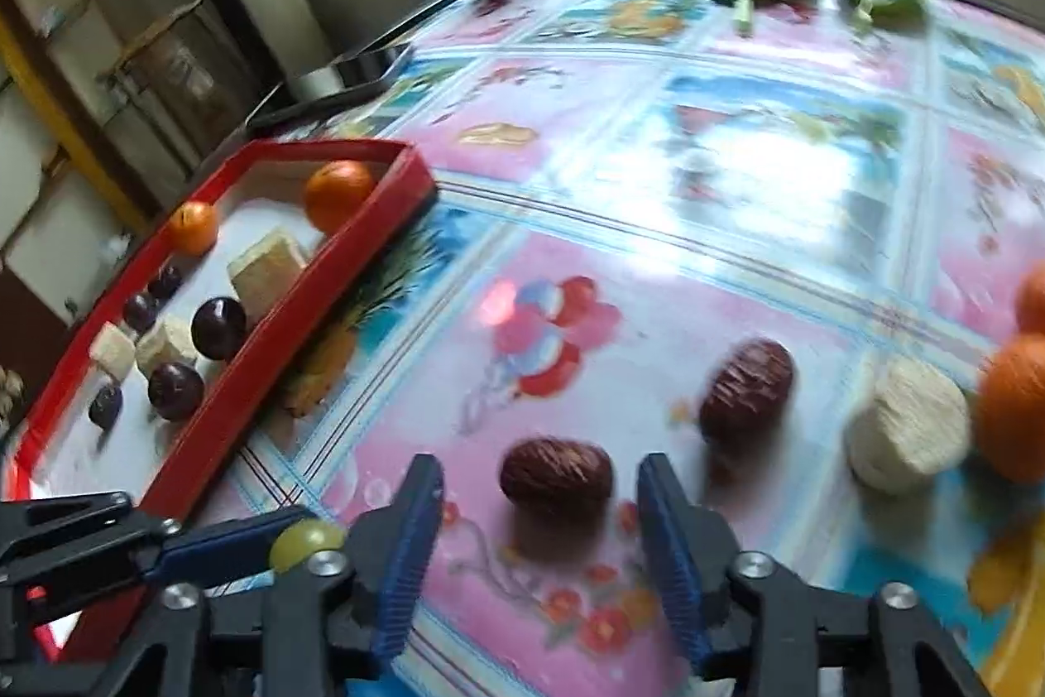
1. Judging from the image, how far is the red-rimmed tray at x=168, y=477 from the dark date at x=544, y=473 (millimetres)? Digits only.
137
2. Quick check: width of the dark date at x=544, y=473 (millimetres)? Digits only.
19
3. For the dark date at x=544, y=473 and the red-rimmed tray, whose distance to the camera is larger?
red-rimmed tray
